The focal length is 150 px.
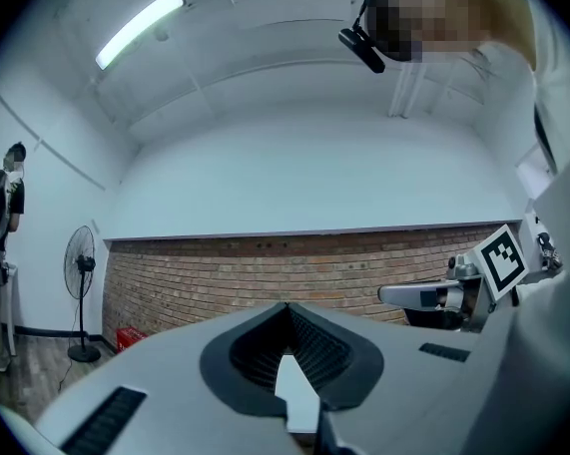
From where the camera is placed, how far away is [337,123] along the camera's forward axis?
1349 mm

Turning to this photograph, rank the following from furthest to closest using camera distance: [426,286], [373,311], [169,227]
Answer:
[169,227], [373,311], [426,286]

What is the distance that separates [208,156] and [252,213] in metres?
0.949

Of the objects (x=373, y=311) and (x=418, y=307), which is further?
(x=373, y=311)

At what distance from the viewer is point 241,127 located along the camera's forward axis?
154.7cm

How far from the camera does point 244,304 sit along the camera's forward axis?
0.998m

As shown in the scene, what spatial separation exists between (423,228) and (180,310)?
216.4 cm

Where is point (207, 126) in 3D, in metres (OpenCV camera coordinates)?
(-1.073, -1.382, 1.712)

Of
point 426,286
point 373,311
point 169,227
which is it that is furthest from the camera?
point 169,227

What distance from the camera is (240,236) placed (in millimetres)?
1201

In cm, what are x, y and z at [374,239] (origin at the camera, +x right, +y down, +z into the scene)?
(67.3, 9.4, 102.0)

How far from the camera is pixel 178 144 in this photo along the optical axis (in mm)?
1693

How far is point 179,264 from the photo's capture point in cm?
120.4

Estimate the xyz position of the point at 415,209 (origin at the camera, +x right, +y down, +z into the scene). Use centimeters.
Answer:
(98.3, -14.1, 90.7)

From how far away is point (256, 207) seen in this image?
1107mm

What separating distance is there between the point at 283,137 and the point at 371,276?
1462 mm

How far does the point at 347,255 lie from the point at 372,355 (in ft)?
3.516

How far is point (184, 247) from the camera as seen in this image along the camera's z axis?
1260mm

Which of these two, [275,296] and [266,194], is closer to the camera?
[275,296]

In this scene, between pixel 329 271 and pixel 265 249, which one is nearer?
pixel 329 271

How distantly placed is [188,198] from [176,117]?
160.6cm

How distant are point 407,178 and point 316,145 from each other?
0.851 metres

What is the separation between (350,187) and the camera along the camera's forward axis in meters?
1.053
